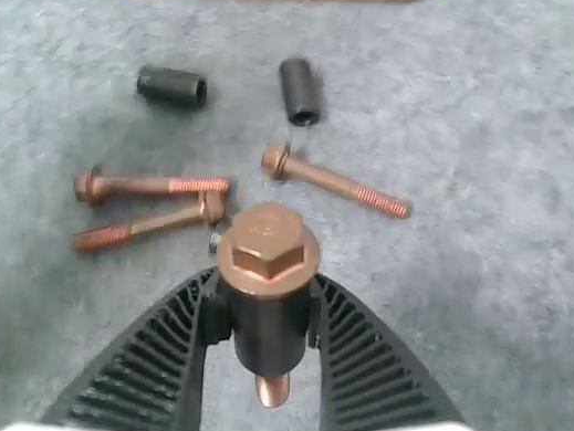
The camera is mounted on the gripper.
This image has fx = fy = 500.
Seen from the camera, the sleeved bolt at (267,316) lies at a depth of 11.4 centimeters.
The distance from the camera to the surface at (345,348) comes out to 10.0 centimeters.
Between the surface at (189,125) and the surface at (377,326), the more distant from the lens is the surface at (189,125).
The photo places the surface at (333,300) at a depth of 11.7 centimeters.
Comparing how far the surface at (340,293) and the surface at (0,160) are from the camera, the farther is the surface at (0,160).
